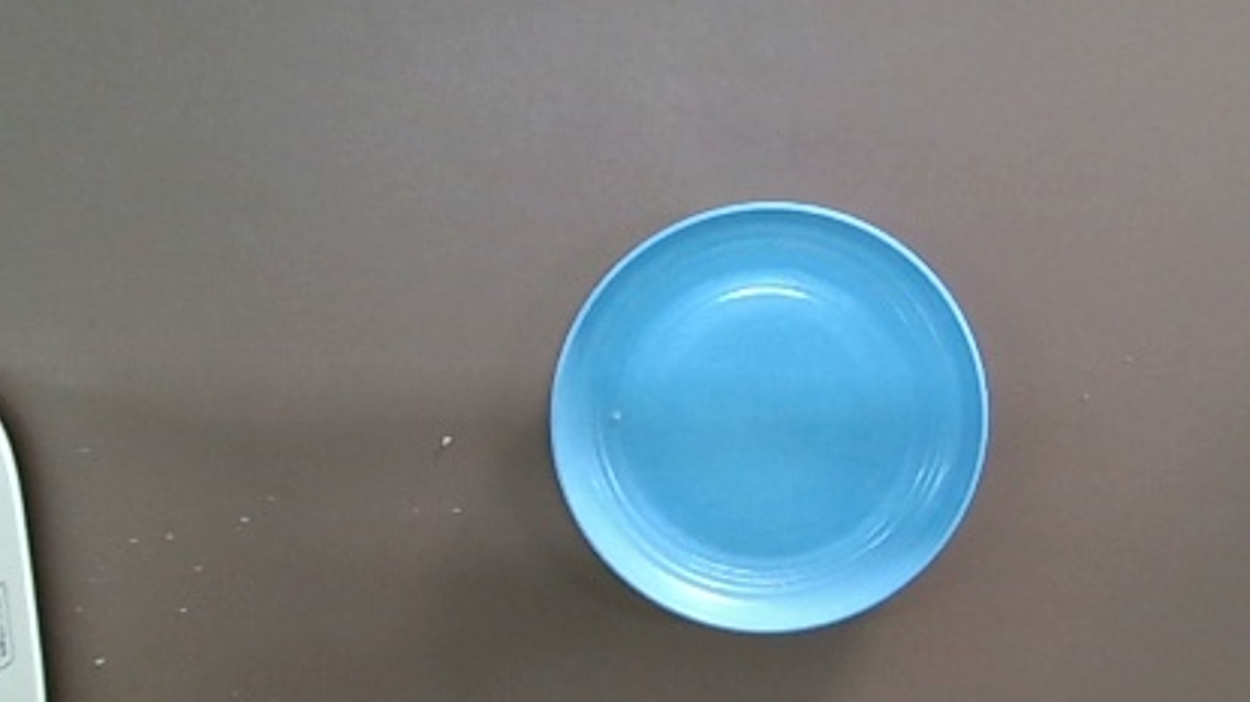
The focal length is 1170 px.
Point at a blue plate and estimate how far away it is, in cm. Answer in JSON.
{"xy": [769, 390], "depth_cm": 54.6}
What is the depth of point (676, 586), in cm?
54.3
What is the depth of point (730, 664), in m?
0.57
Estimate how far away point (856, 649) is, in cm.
57.1
